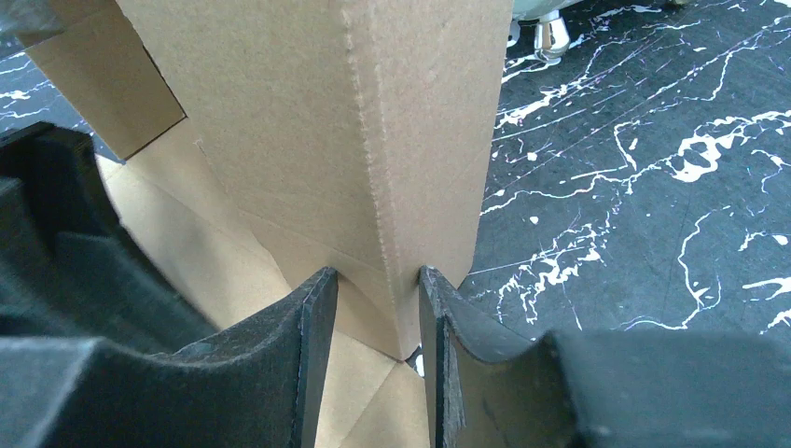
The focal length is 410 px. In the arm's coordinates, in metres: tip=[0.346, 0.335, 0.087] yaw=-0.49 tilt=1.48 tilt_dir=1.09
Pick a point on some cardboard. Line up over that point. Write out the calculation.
Cardboard: pixel (336, 92)
Where the gripper would land: (374, 275)
Gap right in the picture ≈ 0.006 m (as if seen from straight overhead; perspective puts the point's pixel left of the landing spot)
Gap up in the picture ≈ -0.003 m
Picture right, in the arm's axes = (cos(yaw), sin(yaw)) = (cos(-0.49), sin(-0.49)) = (0.882, -0.471)
Picture up, in the arm's axes = (-sin(yaw), cos(yaw)) = (0.471, 0.882)
Move = gap right × picture right + gap up × picture up = 0.006 × (0.882, -0.471) + (-0.003) × (0.471, 0.882) = (0.004, -0.005) m
Goal = tip + move = (0.346, 0.335) + (0.004, -0.005) = (0.350, 0.330) m
Distance to move = √(0.004² + (-0.005)²) = 0.006 m
Already lined up (within 0.02 m)? 0.006 < 0.02, so yes
